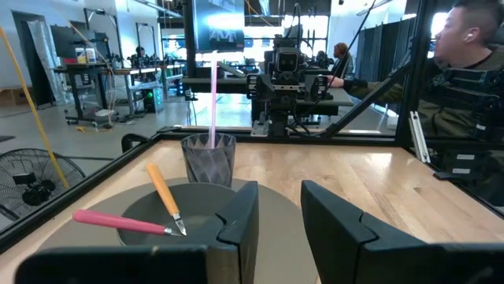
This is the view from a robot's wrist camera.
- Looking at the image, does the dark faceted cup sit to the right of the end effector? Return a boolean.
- False
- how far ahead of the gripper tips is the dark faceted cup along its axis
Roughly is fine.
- 0.28 m
